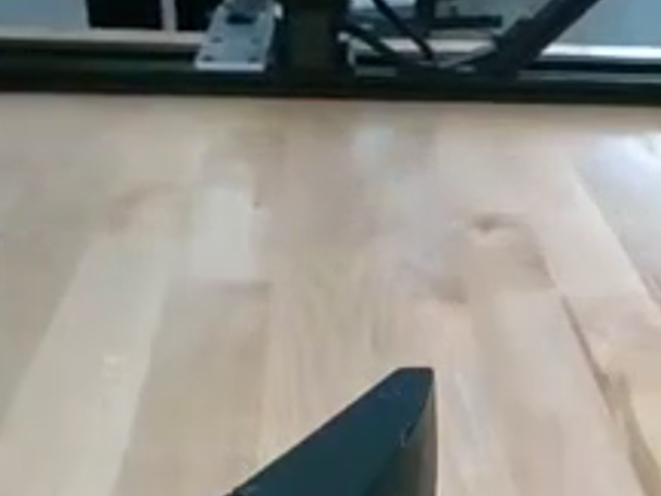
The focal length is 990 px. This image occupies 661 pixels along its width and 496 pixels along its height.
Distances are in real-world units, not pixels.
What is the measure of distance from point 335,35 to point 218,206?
228 millimetres

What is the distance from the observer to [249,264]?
512 millimetres

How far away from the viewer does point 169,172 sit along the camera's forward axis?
0.620 meters

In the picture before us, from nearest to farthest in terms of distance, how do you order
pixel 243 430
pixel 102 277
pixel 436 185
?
pixel 243 430, pixel 102 277, pixel 436 185

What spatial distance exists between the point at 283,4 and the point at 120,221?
0.259m

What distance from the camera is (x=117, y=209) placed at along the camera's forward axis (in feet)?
1.882

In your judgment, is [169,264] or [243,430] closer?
[243,430]

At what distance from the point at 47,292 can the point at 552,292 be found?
23.9cm

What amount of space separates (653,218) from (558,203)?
0.187 feet

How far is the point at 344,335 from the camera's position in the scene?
0.453 metres

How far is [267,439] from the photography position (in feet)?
1.265

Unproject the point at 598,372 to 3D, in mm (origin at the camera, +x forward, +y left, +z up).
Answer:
(420, -117, -54)

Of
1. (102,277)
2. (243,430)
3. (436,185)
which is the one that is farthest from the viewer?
(436,185)

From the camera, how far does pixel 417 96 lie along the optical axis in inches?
29.69

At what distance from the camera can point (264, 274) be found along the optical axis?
506 millimetres

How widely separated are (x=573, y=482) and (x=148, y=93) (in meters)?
0.497

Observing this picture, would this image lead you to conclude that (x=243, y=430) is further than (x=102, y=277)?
No

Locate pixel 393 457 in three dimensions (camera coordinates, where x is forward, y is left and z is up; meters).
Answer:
(0.082, -0.005, -0.017)

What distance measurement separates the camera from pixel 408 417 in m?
0.090

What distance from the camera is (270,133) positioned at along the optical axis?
2.244ft

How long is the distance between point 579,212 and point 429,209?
0.089 metres

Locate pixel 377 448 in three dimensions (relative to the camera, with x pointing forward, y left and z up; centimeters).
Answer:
(8.4, -0.4, -1.7)
